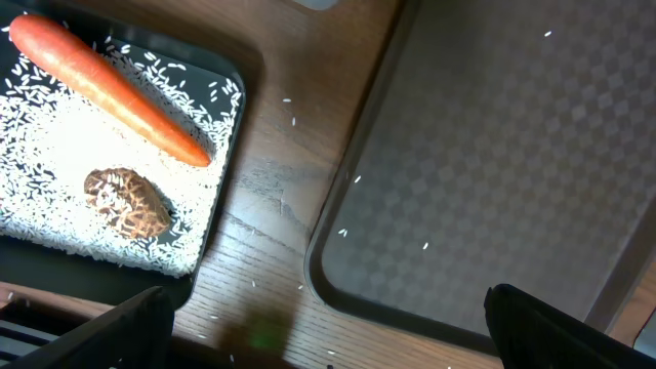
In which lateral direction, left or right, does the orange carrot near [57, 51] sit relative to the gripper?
left
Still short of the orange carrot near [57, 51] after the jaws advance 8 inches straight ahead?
nope
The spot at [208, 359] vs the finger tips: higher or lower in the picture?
lower
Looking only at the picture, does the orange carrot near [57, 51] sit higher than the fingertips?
yep
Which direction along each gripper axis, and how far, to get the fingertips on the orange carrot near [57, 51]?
left: 6.7 inches, up: 2.2 inches, forward: 6.0 inches
